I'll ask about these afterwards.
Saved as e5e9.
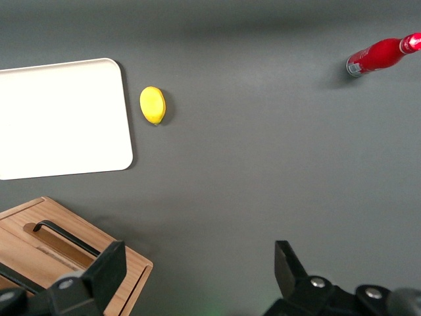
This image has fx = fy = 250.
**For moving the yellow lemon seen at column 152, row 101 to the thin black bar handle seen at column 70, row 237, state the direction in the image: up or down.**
Down.

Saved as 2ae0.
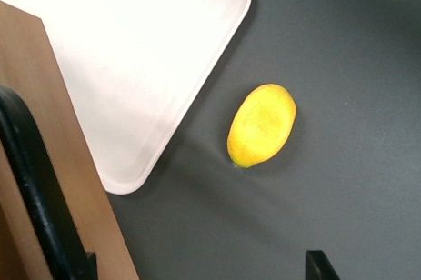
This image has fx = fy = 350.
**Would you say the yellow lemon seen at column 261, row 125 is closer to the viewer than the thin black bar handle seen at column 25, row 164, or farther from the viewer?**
Farther.

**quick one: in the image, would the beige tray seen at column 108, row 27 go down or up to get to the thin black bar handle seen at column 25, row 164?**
Down.

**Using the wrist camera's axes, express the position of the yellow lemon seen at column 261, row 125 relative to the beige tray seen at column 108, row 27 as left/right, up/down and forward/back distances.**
Right 15.6 cm; down 10.5 cm; back 5.1 cm.

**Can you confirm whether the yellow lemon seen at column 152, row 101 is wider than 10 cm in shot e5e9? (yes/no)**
No.

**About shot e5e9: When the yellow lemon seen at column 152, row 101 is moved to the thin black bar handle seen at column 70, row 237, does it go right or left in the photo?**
Left.

